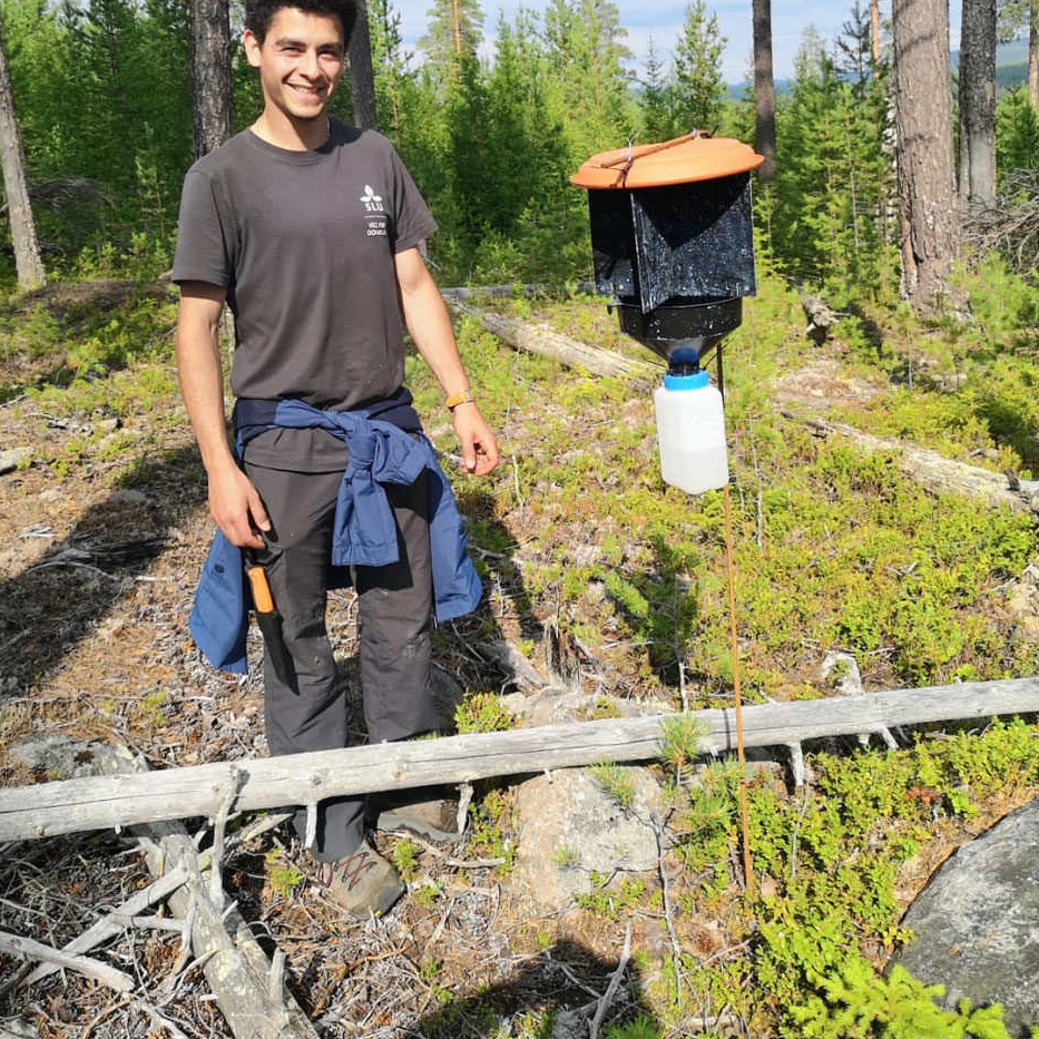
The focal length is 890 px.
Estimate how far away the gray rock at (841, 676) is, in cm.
360.7
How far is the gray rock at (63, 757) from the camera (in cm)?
335.9
